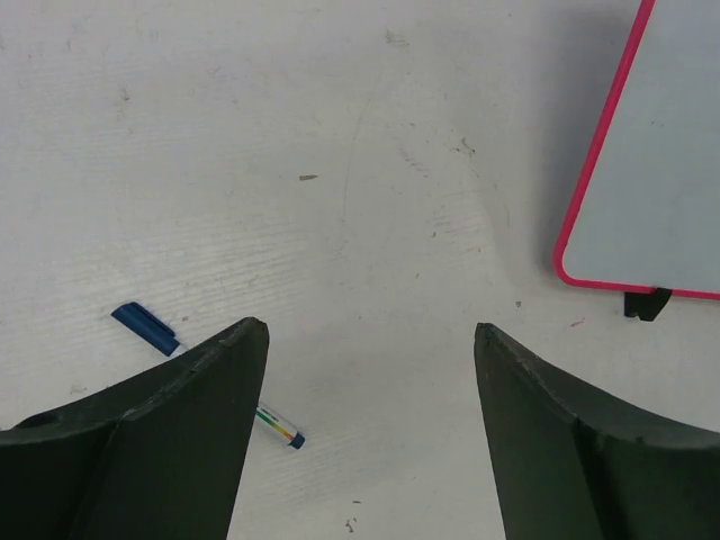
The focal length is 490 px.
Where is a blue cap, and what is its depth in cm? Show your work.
Position in the image: (133, 315)
Edges: (120, 306), (176, 347)
Apparent size = √((176 − 120)² + (347 − 306)²) = 69 px
Actual size ≈ 4.0 cm
Distance = focal length × actual size ÷ apparent size = 490 × 4.0 ÷ 69 = 28.4 cm
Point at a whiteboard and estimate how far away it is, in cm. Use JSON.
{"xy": [716, 214], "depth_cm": 36.4}
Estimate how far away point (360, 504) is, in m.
0.329
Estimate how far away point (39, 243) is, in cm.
28.7
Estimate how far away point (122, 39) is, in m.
0.310
